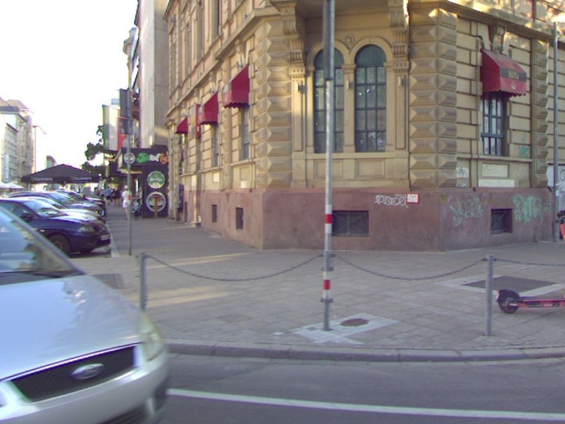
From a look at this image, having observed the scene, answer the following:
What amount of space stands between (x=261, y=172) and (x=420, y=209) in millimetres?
3627

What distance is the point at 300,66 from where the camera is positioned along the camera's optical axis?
13304 mm

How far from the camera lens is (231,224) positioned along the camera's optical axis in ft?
55.5

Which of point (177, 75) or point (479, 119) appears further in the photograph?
point (177, 75)

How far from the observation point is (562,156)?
53.0 ft

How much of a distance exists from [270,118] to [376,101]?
7.72 ft

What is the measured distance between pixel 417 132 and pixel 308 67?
2.74 meters

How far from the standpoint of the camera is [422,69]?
12628 millimetres

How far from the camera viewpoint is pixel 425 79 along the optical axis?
1255 centimetres

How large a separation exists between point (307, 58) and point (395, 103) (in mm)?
2176

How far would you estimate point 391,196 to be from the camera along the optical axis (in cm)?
1286

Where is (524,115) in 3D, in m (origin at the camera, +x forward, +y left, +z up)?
(14.85, -5.93, 2.26)

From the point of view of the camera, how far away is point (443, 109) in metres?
12.6

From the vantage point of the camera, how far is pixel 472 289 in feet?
27.5

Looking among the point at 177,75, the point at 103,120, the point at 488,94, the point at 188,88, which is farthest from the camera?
the point at 103,120

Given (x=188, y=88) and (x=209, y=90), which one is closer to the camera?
(x=209, y=90)

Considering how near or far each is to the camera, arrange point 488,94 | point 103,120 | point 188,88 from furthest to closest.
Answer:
point 103,120 → point 188,88 → point 488,94

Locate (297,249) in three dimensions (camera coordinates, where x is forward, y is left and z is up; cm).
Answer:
(1295, -31, -76)

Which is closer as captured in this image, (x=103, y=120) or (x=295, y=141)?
(x=295, y=141)

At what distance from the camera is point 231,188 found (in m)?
17.2

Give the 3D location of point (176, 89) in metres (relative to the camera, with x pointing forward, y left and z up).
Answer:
(28.26, 4.85, 5.43)

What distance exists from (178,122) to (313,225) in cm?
1375

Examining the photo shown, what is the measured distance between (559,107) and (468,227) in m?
4.86
